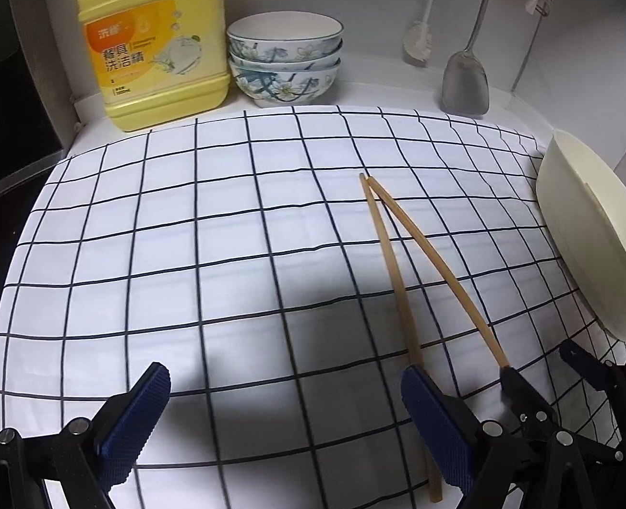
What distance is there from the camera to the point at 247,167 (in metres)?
0.23

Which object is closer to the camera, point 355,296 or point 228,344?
point 228,344

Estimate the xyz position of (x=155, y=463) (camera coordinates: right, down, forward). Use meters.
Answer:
(-0.078, 0.105, 0.105)

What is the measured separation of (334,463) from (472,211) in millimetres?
229

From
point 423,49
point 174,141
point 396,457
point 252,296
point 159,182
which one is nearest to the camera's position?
point 396,457

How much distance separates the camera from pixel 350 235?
0.661 ft

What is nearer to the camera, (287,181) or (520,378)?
(520,378)

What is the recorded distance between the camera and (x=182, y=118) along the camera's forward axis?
27.5 centimetres

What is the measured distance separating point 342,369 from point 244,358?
53 mm

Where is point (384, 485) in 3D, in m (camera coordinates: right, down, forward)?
(0.040, 0.116, 0.113)

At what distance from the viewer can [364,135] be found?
267mm

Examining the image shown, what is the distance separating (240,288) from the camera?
17.0 cm

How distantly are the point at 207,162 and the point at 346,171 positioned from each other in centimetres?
11.5

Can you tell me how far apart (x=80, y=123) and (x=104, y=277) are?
0.906 ft

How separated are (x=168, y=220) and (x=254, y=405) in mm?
139

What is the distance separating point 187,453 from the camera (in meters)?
0.11

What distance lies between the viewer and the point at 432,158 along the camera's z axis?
273mm

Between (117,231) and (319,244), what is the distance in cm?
14.7

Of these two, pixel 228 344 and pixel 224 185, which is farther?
pixel 224 185

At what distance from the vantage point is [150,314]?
0.498 ft

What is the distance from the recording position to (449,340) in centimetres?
16.6

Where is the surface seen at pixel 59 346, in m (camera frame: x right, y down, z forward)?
(-0.155, 0.053, 0.124)

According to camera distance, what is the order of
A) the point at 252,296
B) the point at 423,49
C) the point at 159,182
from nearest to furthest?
the point at 252,296 → the point at 159,182 → the point at 423,49
